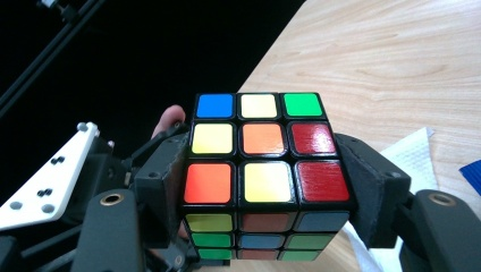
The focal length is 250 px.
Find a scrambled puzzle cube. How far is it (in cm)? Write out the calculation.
Pixel: (268, 201)
Opposite edges: (185, 176), (347, 176)
Span in the image = 347 - 185 = 162 px
True span ≈ 5.5 cm
Depth = focal length * true span / span in the image = 250 * 5.5 / 162 = 8.5 cm
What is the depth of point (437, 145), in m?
0.20
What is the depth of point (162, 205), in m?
0.07
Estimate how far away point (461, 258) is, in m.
0.05
